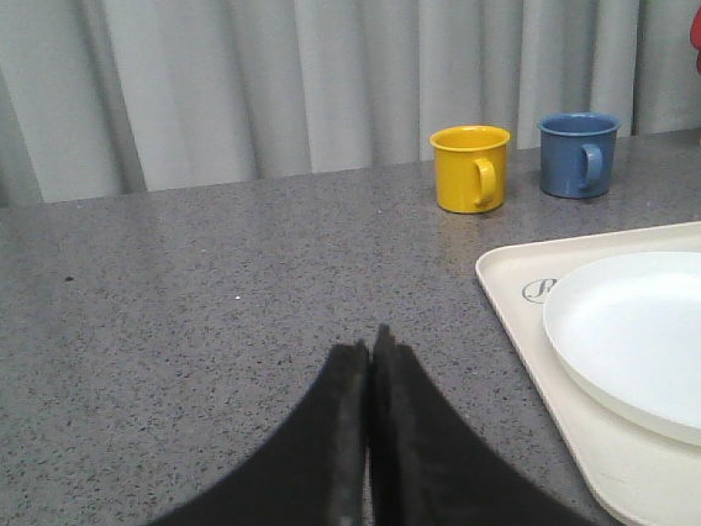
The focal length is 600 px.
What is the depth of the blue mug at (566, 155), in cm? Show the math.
Physical span ≈ 6.6 cm
Opposite edges: (541, 155), (612, 155)
Span in pixels = 612 − 541 = 71 px
Depth = focal length × physical span / span in pixels = 600 × 6.6 / 71 = 55.8 cm
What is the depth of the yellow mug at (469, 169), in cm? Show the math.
Physical span ≈ 6.5 cm
Opposite edges: (436, 171), (505, 167)
Span in pixels = √((505 − 436)² + (171 − 167)²) = 69 px
Depth = focal length × physical span / span in pixels = 600 × 6.5 / 69 = 56.5 cm
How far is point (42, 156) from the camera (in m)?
0.689
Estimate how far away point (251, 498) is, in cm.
6.5
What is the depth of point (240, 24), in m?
0.666
